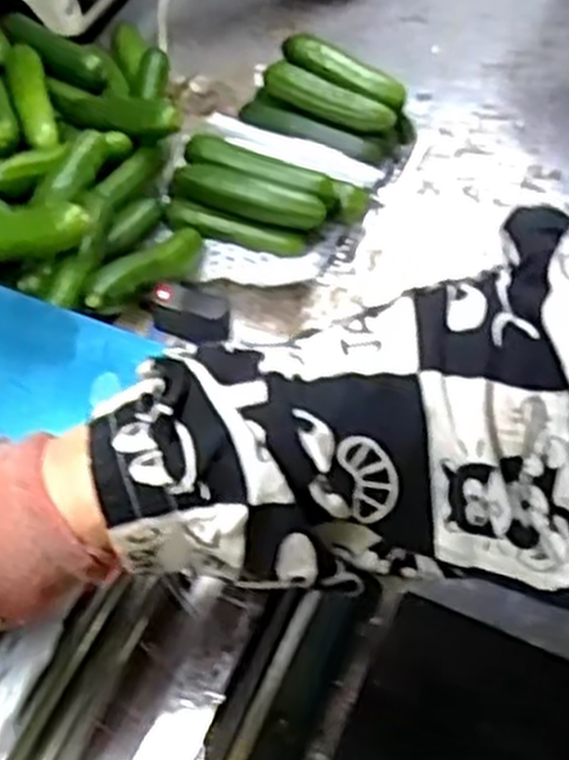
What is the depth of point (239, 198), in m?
0.689
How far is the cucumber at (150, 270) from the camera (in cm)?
65.8
